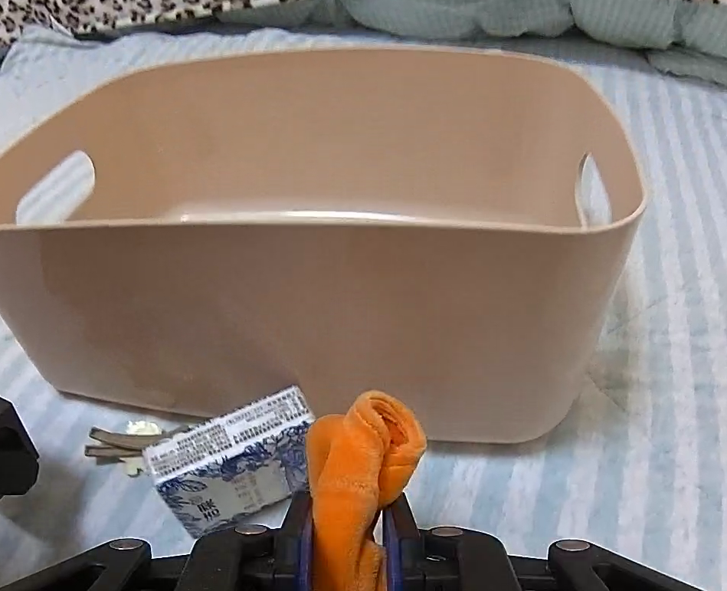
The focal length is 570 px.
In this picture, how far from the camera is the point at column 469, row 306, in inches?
7 in.

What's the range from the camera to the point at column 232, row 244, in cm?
17 cm.

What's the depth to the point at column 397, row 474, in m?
0.12 m.

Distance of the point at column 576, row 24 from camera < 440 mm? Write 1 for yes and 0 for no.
0

